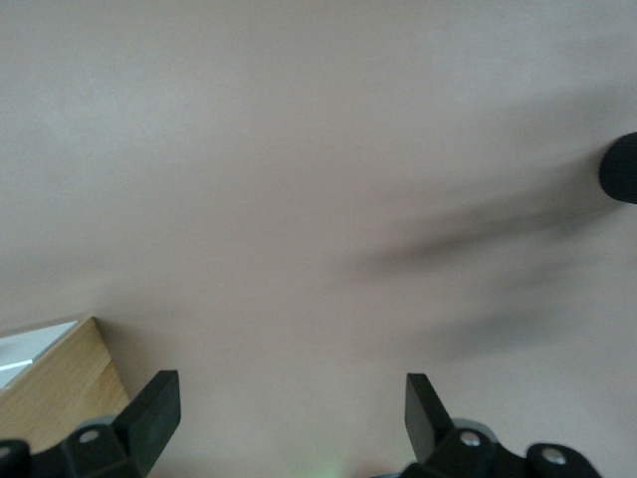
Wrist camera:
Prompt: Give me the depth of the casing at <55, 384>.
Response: 45.0 centimeters.

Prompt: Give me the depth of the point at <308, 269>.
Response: 55.0 centimeters.

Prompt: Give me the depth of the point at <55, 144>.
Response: 48.6 centimeters.

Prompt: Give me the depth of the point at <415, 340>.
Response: 59.2 centimeters.

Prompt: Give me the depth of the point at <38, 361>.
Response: 43.5 centimeters.

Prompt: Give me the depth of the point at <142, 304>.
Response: 55.1 centimeters.

